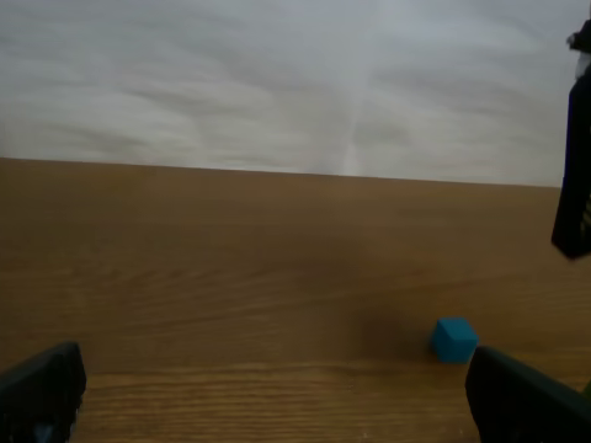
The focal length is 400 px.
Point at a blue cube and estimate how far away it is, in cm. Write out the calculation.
Location: (456, 339)
Edges: (455, 318), (455, 362)
Apparent size = 362 - 318 = 44 px
True size ≈ 3.7 cm
Depth = focal length × true size / apparent size = 400 × 3.7 / 44 = 33.6 cm
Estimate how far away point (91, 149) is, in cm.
59.1
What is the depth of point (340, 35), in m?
0.563
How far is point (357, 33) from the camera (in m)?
0.566
